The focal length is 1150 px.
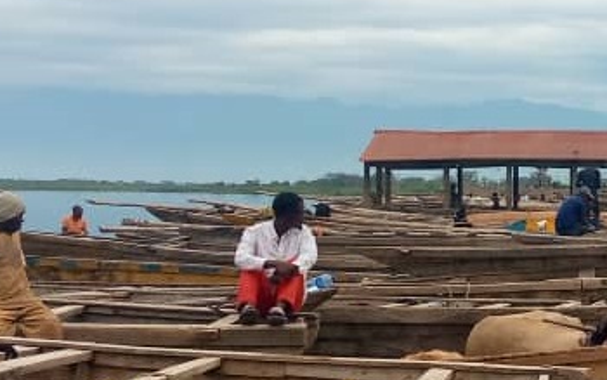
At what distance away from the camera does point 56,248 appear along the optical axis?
1526 cm

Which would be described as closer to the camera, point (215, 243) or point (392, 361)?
point (392, 361)

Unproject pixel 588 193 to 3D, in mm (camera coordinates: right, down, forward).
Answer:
(3654, 46, 14677)

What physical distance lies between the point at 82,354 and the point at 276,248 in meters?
2.35

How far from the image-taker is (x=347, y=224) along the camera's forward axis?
760 inches

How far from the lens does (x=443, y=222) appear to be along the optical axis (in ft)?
65.1

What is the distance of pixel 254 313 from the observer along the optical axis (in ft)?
23.6

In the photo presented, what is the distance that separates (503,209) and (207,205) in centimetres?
726

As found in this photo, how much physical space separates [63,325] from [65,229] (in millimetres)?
12278

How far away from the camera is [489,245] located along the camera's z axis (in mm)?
14113

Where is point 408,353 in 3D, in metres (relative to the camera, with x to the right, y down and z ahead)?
(0.76, 1.17, 8.22)

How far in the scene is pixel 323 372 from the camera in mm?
5214

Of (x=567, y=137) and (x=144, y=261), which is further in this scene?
(x=567, y=137)

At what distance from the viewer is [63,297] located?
8535 mm

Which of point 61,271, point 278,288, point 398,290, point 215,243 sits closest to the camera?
point 278,288

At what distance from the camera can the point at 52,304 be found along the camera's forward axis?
321 inches

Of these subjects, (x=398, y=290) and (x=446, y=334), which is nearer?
(x=446, y=334)

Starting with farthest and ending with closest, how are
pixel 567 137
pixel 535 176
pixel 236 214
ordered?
pixel 535 176
pixel 567 137
pixel 236 214

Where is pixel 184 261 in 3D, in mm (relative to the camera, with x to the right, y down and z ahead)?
(-1458, 875, 14074)

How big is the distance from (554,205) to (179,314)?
894 inches

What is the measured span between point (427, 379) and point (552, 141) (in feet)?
85.1

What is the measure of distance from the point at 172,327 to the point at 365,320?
69.0 inches

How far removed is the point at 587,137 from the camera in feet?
99.6
